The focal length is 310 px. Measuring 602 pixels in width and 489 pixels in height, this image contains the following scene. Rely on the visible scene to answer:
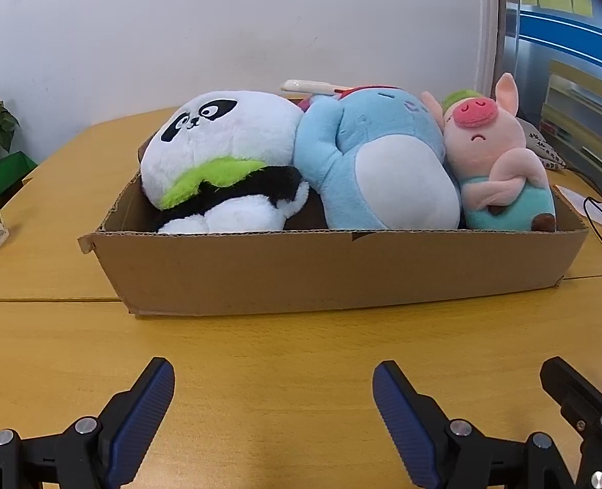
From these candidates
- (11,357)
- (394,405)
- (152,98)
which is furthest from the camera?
(152,98)

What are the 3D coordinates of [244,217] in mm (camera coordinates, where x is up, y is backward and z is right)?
(19, -216, -39)

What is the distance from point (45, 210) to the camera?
414mm

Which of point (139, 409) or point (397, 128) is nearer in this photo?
point (139, 409)

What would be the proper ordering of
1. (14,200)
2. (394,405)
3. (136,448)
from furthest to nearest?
(14,200) > (394,405) > (136,448)

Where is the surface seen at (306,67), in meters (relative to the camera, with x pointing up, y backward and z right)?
(0.546, -0.852, 0.027)

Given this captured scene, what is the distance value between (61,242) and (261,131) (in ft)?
1.071

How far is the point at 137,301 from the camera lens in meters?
0.223

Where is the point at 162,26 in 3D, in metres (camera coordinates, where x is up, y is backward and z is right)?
(0.635, -0.662, -0.367)

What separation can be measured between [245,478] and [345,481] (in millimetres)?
65

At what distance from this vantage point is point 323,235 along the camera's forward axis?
19.0 centimetres

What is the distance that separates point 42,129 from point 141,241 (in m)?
0.980

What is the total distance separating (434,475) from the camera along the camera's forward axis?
0.059 meters

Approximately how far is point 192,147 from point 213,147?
18 mm

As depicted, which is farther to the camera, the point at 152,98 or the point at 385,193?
the point at 152,98

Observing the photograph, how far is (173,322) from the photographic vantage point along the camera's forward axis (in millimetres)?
252

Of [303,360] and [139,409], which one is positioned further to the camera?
[303,360]

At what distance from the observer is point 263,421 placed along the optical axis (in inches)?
7.38

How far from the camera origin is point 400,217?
218 mm

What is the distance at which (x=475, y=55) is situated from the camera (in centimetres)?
86.0

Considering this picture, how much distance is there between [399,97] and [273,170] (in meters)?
0.128

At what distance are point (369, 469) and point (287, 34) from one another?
98.6 cm

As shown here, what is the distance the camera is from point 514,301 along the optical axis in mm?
272
